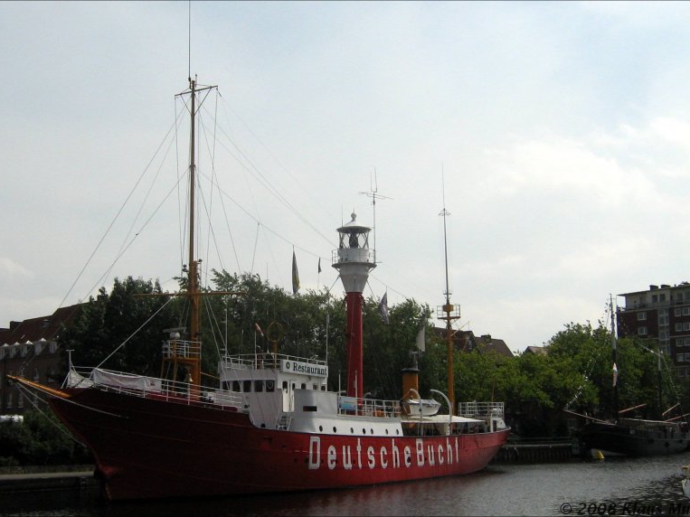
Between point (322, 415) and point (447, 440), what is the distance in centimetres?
1285

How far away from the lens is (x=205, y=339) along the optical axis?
6020cm

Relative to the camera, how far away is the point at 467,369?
77.9m

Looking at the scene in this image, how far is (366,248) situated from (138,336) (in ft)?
61.7

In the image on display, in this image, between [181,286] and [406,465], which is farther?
[181,286]

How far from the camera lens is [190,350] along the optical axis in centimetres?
3789

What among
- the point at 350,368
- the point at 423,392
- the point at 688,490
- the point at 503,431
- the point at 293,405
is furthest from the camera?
the point at 423,392

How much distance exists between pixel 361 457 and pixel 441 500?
216 inches

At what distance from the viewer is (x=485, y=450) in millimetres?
54765

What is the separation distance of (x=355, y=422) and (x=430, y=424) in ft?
30.0

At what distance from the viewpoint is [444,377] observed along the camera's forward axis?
74765mm

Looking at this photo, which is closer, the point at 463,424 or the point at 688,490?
the point at 688,490

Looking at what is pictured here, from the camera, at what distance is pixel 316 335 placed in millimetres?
71995

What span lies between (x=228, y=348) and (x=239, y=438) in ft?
87.4

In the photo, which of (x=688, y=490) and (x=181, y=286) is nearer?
(x=688, y=490)

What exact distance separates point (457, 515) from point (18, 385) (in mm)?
18274

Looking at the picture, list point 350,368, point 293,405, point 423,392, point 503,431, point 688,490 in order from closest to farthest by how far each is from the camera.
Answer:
point 688,490
point 293,405
point 350,368
point 503,431
point 423,392

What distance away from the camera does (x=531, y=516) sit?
103 ft

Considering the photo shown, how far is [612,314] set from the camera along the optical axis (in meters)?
77.9

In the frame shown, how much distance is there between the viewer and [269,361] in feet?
148

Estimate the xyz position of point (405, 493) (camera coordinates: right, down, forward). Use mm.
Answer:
(2945, 11413, 39160)

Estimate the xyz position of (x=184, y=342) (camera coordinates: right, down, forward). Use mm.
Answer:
(-7483, 3892, 37424)

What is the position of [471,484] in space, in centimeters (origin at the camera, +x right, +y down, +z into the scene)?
(699, 1251, 4448)
